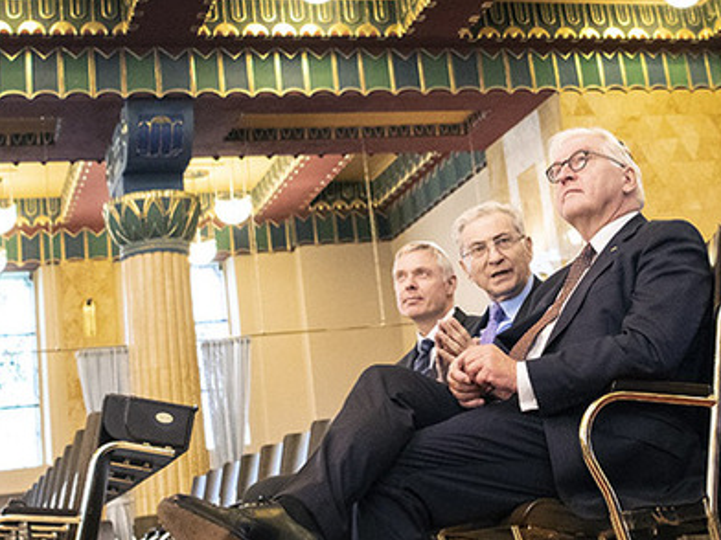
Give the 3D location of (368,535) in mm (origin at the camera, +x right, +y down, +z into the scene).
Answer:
(17, 516, 2515)

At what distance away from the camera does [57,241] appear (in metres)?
15.9

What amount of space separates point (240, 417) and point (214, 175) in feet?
9.41

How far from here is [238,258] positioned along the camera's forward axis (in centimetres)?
1632

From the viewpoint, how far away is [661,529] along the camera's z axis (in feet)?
8.77

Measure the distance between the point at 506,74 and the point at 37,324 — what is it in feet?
25.1

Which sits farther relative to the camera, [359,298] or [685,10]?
[359,298]

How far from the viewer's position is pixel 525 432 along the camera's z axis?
265cm

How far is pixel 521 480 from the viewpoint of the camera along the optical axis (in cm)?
265

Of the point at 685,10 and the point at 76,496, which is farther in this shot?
the point at 685,10

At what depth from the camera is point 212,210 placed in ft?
51.8

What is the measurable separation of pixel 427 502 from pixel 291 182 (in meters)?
12.2

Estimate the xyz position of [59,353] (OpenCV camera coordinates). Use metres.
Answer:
(-3.70, 1.02, 15.81)

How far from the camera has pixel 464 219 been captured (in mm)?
3811

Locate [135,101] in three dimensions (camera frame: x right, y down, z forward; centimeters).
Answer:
(-185, -138, 1036)

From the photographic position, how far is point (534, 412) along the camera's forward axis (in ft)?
8.70

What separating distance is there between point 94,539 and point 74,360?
11.8 metres

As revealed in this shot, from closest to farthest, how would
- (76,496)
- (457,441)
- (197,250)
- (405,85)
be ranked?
(457,441)
(76,496)
(405,85)
(197,250)

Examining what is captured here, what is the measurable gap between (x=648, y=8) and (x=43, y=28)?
5.26 m

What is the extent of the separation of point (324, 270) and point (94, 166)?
12.7 feet

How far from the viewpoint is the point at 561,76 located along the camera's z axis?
36.0 feet

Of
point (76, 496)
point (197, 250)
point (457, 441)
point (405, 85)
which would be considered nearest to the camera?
point (457, 441)

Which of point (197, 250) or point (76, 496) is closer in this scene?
point (76, 496)
